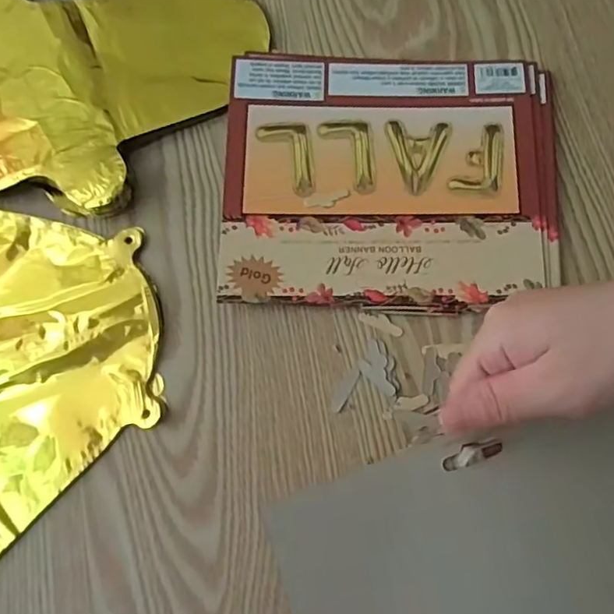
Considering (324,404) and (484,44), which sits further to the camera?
(484,44)

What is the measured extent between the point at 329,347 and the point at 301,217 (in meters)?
0.081

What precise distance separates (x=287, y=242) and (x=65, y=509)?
0.643ft

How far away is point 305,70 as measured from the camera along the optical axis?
0.360m

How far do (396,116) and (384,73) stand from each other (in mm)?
34

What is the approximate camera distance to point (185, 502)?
31.9 cm

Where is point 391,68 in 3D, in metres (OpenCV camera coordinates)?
(0.057, -0.158, 0.355)

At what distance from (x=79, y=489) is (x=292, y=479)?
0.396 ft

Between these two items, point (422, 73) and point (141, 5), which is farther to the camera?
point (141, 5)

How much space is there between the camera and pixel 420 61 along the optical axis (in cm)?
35.8

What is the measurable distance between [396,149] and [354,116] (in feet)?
0.117

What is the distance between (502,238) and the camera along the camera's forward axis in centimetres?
31.7

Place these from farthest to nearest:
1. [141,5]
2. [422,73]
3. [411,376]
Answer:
[141,5] > [422,73] > [411,376]

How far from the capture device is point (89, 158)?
1.179 ft

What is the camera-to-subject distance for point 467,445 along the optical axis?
0.241m

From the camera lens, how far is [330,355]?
0.325m

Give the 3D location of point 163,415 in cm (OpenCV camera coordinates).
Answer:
(-8.1, 6.3, 33.0)

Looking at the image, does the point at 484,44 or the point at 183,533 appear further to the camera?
the point at 484,44

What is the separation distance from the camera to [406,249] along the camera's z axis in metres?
0.324

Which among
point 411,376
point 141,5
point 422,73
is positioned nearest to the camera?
point 411,376

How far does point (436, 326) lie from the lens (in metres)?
0.321

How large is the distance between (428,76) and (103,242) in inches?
9.22

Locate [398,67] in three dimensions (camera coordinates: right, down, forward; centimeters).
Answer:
(6.1, -15.9, 35.4)
